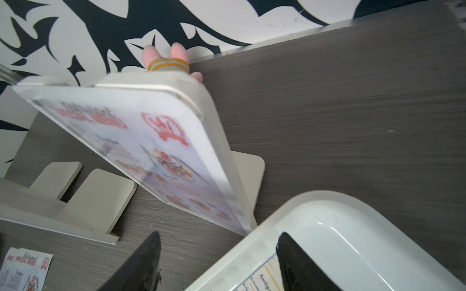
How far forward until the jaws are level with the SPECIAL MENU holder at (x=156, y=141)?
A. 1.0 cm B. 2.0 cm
B. 2.0 cm
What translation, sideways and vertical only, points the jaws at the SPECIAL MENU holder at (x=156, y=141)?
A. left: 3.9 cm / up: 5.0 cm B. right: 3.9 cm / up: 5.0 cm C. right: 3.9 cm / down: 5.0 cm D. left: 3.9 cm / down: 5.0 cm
A. left: 3.9 cm / up: 5.0 cm
